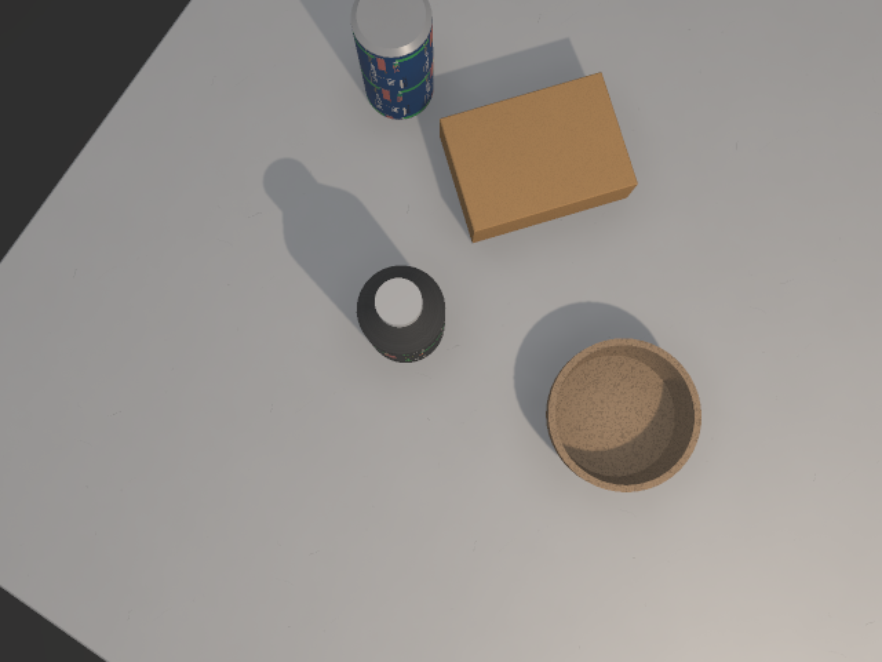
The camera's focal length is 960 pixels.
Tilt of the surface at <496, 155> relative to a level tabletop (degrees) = 0
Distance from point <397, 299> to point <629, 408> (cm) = 22.0
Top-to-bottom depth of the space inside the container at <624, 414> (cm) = 4.0
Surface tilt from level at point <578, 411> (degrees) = 0
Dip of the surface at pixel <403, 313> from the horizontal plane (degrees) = 1
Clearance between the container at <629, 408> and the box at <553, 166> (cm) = 10.2
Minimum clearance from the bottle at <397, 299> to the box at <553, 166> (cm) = 5.0
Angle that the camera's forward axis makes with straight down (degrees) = 6
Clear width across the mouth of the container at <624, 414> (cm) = 9.9
